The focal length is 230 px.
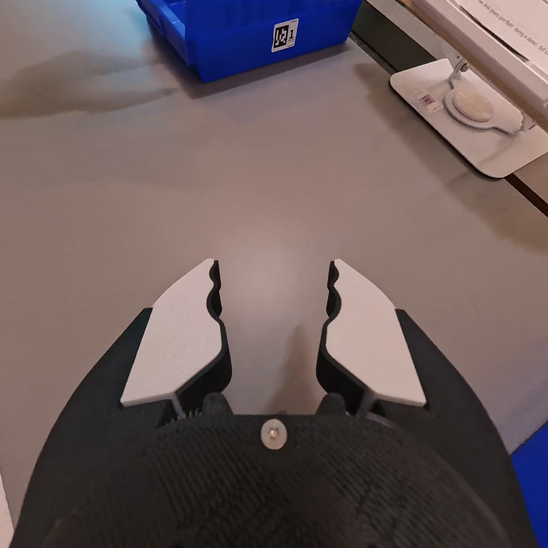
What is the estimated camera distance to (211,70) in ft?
0.99

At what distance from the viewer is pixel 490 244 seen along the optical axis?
0.879ft

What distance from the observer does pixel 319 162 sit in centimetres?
28.6

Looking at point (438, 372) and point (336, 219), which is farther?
point (336, 219)

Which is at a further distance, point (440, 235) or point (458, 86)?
point (458, 86)

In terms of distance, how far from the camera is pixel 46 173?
0.24 m

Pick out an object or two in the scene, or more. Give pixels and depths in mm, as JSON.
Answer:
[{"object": "black-and-white tag", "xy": [285, 35], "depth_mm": 317}, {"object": "bare grey table", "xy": [267, 183], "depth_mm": 265}]

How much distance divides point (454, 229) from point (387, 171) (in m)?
0.10

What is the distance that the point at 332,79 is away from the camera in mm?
346

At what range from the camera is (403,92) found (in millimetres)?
346

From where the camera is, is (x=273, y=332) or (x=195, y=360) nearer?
(x=195, y=360)

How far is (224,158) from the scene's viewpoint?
0.27 meters

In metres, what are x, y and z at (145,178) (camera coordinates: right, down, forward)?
(-0.139, -0.103, 0.249)

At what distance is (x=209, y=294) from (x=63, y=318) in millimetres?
178

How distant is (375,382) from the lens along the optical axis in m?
0.06

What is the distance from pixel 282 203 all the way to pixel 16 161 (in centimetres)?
28.0

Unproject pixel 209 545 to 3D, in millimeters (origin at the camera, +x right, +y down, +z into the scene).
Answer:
(-10, 43, 37)

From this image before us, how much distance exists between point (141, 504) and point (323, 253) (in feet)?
0.73
